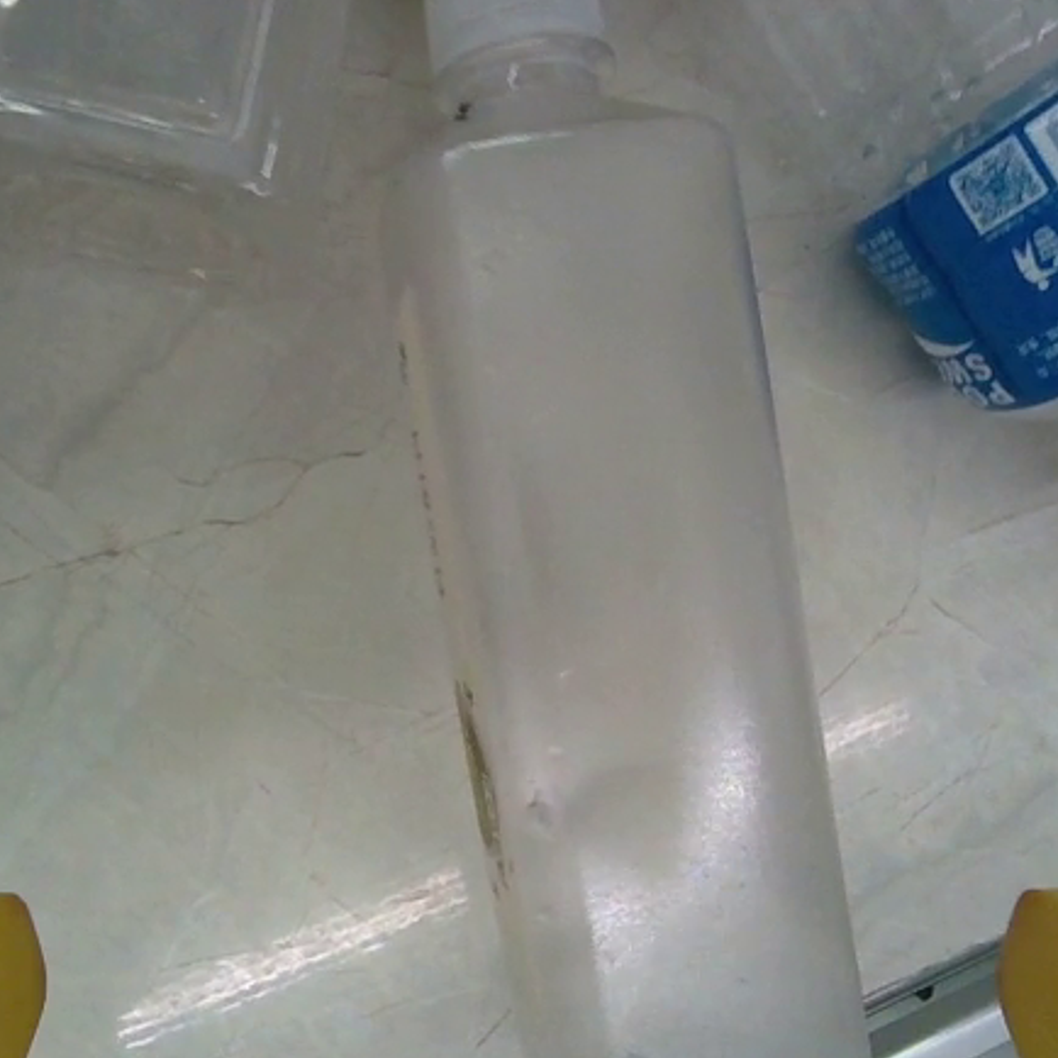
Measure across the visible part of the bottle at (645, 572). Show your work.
True size: about 5.6 cm
Edges: (443, 605), (790, 550)
Apparent size = sqrt((790 - 443)^2 + (605 - 550)^2) = 351 px
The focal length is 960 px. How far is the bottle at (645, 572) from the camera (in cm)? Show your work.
Distance = focal length * true size / apparent size = 960 * 5.6 / 351 = 15.3 cm
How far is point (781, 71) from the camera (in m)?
0.20
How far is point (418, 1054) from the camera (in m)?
0.20
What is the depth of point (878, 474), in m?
0.21
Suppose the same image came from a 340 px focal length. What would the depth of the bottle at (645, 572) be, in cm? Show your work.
Distance = focal length * true size / apparent size = 340 * 5.6 / 351 = 5.4 cm
